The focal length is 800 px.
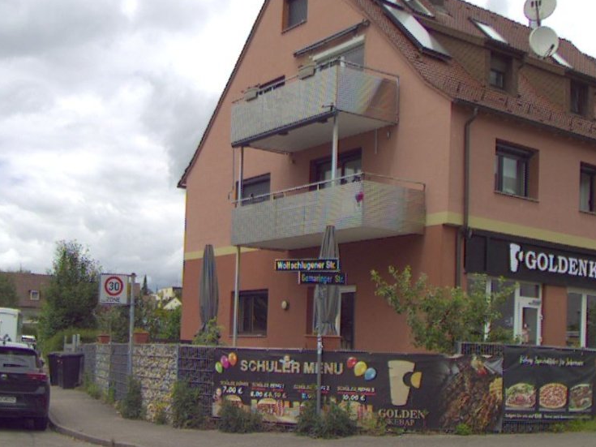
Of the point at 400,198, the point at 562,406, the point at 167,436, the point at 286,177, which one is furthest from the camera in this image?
the point at 286,177

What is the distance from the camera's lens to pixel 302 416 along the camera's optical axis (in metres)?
12.9

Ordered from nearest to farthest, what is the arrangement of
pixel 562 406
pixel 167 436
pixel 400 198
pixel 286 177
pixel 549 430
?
1. pixel 167 436
2. pixel 549 430
3. pixel 562 406
4. pixel 400 198
5. pixel 286 177

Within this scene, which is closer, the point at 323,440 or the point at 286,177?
the point at 323,440

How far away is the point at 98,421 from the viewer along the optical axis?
13453mm

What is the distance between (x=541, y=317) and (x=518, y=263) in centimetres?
163

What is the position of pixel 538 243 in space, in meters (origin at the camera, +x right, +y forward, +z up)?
(6.12, 22.28, -0.58)

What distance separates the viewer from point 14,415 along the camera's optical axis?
1447 cm

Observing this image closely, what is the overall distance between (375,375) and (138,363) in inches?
194

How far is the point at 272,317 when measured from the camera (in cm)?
2383

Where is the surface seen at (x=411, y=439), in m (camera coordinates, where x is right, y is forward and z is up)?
(1.65, 11.97, -3.06)

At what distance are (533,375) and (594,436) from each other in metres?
1.54

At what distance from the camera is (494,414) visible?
13.4 metres

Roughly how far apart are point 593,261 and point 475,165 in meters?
5.42

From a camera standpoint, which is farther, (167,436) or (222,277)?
(222,277)

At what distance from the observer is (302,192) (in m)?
23.5

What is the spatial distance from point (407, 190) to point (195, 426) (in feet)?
31.2

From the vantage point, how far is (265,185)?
24863 millimetres

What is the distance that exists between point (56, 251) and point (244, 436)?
75.2ft

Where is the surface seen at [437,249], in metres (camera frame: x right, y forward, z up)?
(3.20, 19.68, -0.63)

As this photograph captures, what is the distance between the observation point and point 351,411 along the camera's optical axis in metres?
13.0

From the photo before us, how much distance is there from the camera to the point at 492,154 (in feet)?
71.6

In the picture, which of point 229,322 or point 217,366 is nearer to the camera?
point 217,366
